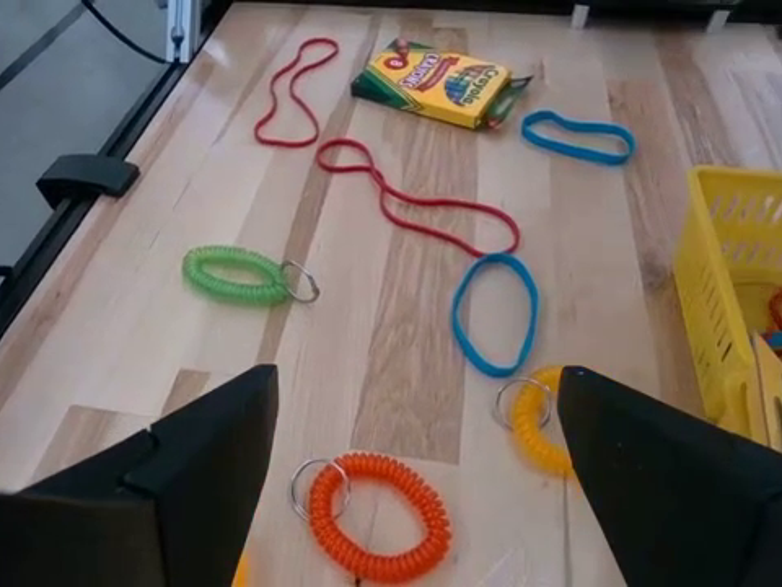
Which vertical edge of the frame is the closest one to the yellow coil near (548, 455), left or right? right
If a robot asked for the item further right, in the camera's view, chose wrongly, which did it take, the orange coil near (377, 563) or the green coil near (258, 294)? the green coil
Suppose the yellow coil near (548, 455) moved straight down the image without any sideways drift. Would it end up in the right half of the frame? yes
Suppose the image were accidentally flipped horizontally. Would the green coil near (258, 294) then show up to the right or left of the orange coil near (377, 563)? right
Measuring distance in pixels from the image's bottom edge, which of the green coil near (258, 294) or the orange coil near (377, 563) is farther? the green coil
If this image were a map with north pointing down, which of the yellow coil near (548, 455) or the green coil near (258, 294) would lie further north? the yellow coil
